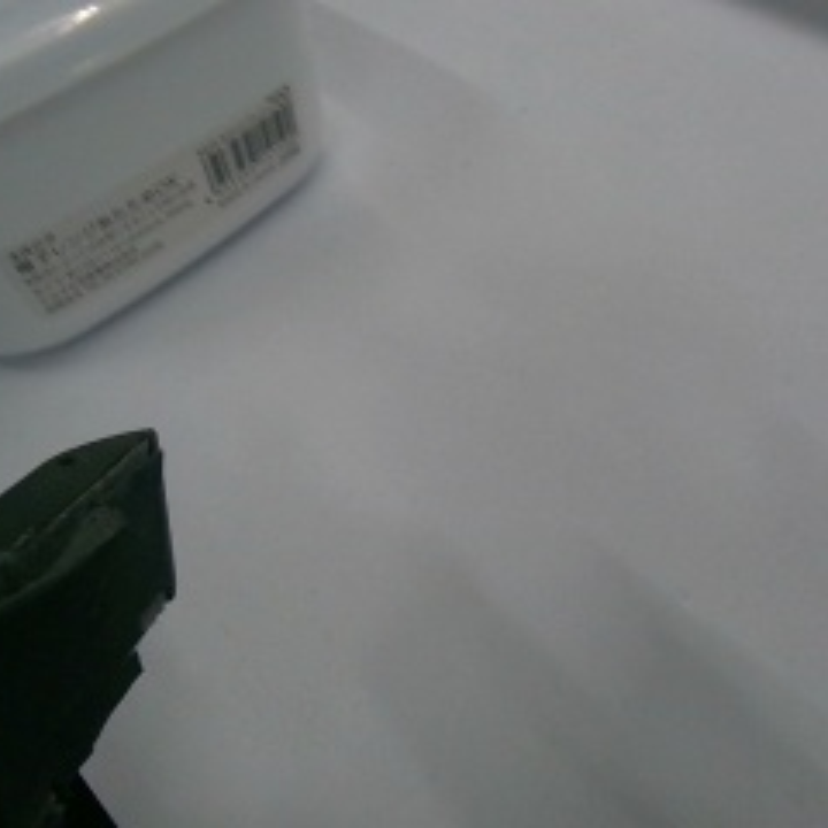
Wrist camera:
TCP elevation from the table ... 3.3 centimetres.
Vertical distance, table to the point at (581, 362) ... 0.0 centimetres.
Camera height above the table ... 13.2 centimetres.
